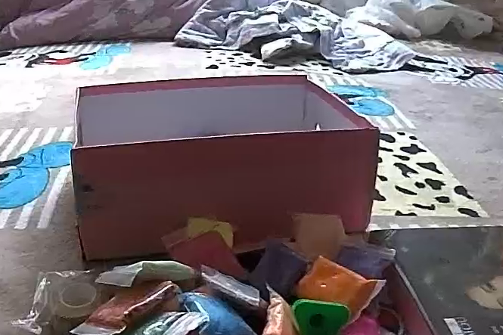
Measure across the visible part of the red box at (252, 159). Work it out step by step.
Actual size ≈ 27.4 cm
Opposite edges: (73, 174), (377, 149)
Size in pixels = sqrt((377 - 73)^2 + (174 - 149)^2) = 305 px
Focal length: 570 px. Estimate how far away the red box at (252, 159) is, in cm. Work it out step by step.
Depth = focal length * actual size / size in pixels = 570 * 27.4 / 305 = 51.2 cm
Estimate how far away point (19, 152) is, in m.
0.69
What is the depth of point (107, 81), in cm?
98.6
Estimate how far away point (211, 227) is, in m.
0.49
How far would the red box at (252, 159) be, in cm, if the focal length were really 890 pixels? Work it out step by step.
Depth = focal length * actual size / size in pixels = 890 * 27.4 / 305 = 80.0 cm
